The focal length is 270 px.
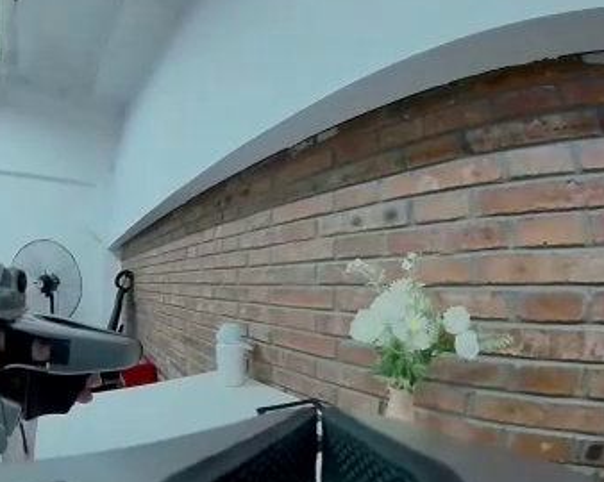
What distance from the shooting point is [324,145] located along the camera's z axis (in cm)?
68.4

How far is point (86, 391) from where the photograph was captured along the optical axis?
0.184 m

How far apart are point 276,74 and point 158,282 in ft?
4.630

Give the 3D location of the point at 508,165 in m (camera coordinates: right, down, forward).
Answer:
(0.341, -0.137, 0.377)

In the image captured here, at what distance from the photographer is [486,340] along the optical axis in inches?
14.41

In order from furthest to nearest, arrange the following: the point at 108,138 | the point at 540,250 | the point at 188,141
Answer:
the point at 108,138
the point at 188,141
the point at 540,250

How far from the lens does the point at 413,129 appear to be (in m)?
0.512

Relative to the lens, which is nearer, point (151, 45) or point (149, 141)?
point (149, 141)

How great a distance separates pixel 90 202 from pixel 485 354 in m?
3.352

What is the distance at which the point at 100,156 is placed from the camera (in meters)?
2.606

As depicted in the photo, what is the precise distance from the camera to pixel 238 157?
0.784 meters

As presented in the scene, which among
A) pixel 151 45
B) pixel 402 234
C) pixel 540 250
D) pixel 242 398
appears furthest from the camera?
pixel 151 45

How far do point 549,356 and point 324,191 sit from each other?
57.2 cm

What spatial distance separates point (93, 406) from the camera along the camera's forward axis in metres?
0.516

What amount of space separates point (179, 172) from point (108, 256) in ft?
7.078

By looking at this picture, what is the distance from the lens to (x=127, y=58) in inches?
79.62

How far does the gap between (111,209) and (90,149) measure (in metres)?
0.813

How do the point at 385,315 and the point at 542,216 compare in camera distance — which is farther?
the point at 542,216

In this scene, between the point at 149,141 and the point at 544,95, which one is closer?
the point at 544,95

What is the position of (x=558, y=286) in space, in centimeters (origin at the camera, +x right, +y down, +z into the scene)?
(38.4, 5.9, 30.1)

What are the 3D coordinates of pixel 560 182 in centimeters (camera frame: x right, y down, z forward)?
(39.7, -10.3, 31.5)

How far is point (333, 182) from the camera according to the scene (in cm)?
64.8

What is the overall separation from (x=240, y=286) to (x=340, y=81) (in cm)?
67.2
